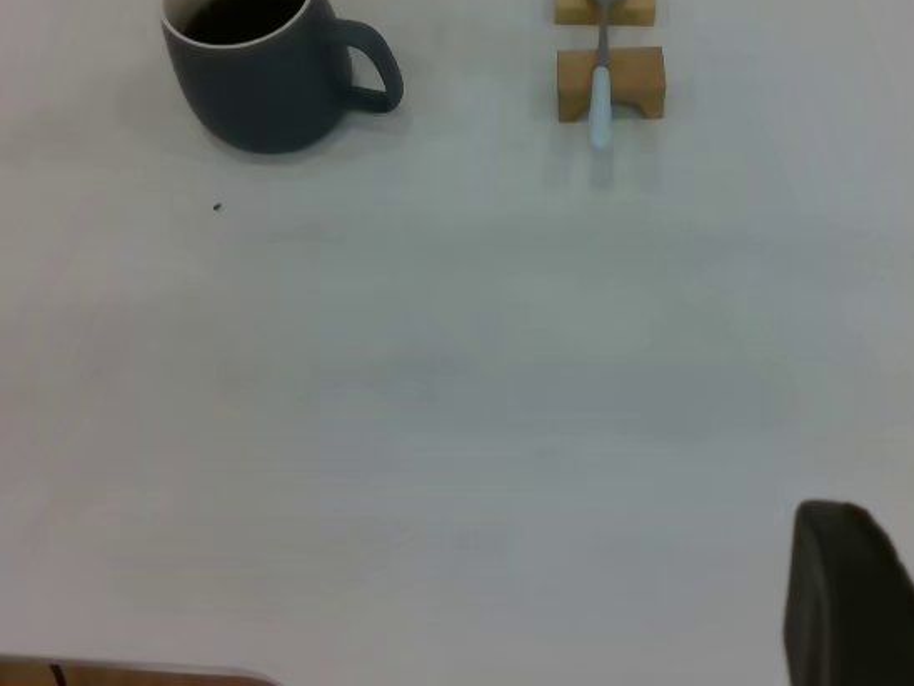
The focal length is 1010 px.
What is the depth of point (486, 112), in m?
0.592
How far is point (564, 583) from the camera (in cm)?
45.5
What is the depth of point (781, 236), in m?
0.545
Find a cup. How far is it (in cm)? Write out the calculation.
Pixel: (257, 42)
Endpoints: (179, 79), (333, 15)
Apparent span = √((333 - 179)² + (79 - 15)²) = 167 px
Physical span ≈ 8.8 cm
Distance = focal length · physical span / apparent span = 1010 · 8.8 / 167 = 53.2 cm
